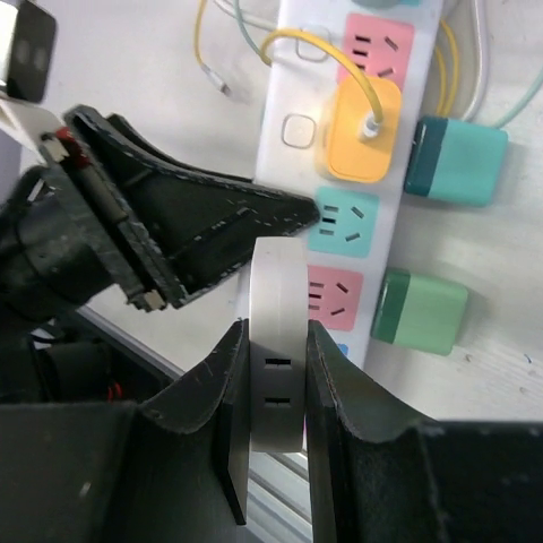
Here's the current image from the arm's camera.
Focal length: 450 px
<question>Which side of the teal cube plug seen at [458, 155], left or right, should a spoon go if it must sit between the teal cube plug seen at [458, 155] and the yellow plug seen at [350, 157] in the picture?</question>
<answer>left</answer>
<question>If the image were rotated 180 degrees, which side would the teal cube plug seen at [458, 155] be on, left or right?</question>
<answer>left</answer>
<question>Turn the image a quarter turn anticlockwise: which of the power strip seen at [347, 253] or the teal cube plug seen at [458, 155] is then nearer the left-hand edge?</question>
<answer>the teal cube plug</answer>
